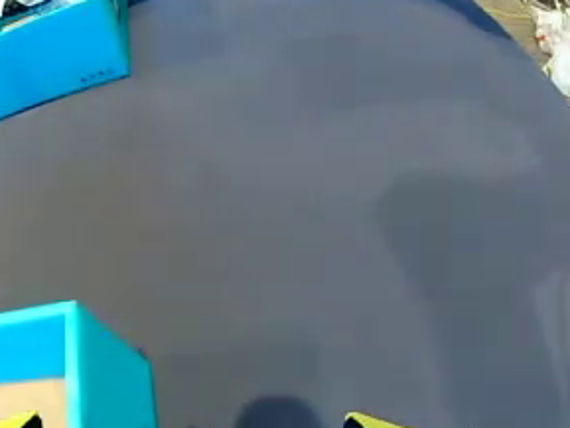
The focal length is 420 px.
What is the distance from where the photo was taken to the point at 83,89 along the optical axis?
0.539 meters

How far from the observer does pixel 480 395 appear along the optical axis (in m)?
0.314

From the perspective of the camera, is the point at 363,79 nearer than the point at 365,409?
No

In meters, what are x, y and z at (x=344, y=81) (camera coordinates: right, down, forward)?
(0.082, -0.172, 0.525)

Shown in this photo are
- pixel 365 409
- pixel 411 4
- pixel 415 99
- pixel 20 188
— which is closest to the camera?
pixel 365 409

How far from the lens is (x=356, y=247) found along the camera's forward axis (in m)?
0.392

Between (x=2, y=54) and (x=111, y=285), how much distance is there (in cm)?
36.2

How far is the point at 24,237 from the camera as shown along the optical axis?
40.2 centimetres

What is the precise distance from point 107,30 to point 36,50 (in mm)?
101

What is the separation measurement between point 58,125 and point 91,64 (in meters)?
0.099

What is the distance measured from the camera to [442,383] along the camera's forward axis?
32.1cm

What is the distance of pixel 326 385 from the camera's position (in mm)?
322

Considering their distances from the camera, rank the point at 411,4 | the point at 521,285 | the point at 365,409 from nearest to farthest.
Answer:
the point at 365,409
the point at 521,285
the point at 411,4

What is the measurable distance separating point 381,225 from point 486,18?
1.724ft

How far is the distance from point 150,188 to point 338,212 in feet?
0.654

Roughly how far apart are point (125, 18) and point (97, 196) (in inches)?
14.20

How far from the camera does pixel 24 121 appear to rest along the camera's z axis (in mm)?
513

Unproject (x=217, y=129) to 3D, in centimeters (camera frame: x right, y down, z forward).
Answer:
(-7.6, -10.0, 47.9)

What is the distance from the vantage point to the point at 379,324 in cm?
35.1

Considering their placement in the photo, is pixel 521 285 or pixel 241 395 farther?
pixel 521 285

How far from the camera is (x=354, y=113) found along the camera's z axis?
491mm

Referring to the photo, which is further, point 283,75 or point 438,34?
point 438,34

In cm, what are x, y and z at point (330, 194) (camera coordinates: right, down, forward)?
(4.7, -2.0, 42.6)
